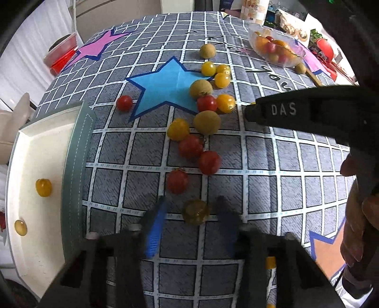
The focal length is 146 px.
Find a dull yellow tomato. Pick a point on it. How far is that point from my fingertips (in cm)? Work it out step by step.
Where the fingertips would meet: pixel (190, 199), depth ≈ 13.1 cm
Dull yellow tomato: pixel (195, 211), depth ≈ 11.0 cm
Ahead = object depth − fingertip depth = 11.0 − 13.1 = -2.1 cm
Right of the fingertips ≈ 0.4 cm
Down from the fingertips ≈ 0.5 cm
Distance = √(ahead² + right² + down²) = √((-2.1)² + 0.4² + 0.5²) = 2.2 cm
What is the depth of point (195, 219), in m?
0.110
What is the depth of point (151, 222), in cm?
8.3
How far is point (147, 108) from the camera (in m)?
0.162
